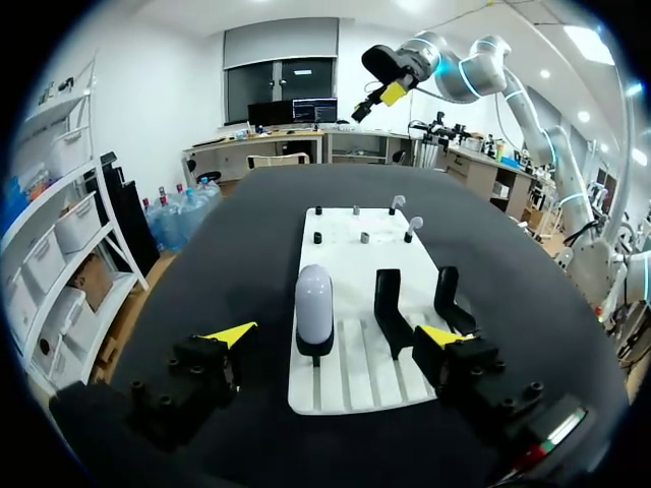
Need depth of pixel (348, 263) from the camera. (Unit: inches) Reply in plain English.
Close to 9.4 inches.
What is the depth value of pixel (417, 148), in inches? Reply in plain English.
That's 87.6 inches.
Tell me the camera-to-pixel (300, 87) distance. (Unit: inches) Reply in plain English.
Close to 86.6 inches.
